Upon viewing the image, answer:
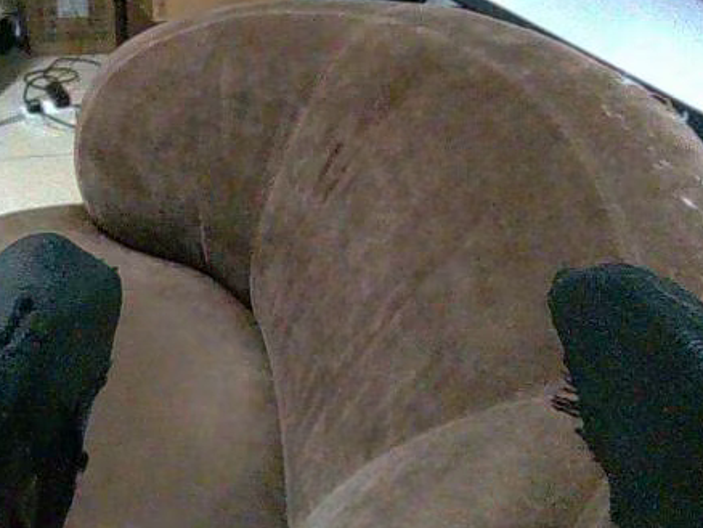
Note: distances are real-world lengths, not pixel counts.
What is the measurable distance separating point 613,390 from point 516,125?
0.397 m

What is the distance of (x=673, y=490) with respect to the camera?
8.0 cm

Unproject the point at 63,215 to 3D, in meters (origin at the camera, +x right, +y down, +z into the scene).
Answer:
(-0.370, -0.061, 0.803)

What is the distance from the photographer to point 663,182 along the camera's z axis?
39.4cm

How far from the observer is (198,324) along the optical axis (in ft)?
2.257

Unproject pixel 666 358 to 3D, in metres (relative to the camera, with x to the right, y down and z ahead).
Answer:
(0.037, 0.011, 0.081)

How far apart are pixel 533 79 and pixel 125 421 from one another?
1.450ft

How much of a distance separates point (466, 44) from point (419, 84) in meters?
0.053

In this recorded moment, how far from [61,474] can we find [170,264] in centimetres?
71.1

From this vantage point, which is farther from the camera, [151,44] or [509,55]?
[151,44]

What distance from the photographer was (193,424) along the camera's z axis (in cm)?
58.7

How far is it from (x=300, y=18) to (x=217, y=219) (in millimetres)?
233

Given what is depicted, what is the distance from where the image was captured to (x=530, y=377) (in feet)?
1.101

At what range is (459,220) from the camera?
0.447 meters

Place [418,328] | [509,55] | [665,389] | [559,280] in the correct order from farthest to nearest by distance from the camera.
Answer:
1. [509,55]
2. [418,328]
3. [559,280]
4. [665,389]

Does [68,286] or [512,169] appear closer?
[68,286]

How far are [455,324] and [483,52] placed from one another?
0.256m

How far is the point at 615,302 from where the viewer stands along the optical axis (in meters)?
0.092

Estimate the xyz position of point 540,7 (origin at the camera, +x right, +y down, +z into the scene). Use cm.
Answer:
(18.8, -25.8, 65.6)

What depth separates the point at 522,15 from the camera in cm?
62.1

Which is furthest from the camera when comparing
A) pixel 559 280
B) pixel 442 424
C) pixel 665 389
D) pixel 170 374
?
pixel 170 374

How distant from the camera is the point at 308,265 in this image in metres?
0.582

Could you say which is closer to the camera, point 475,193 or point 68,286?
point 68,286
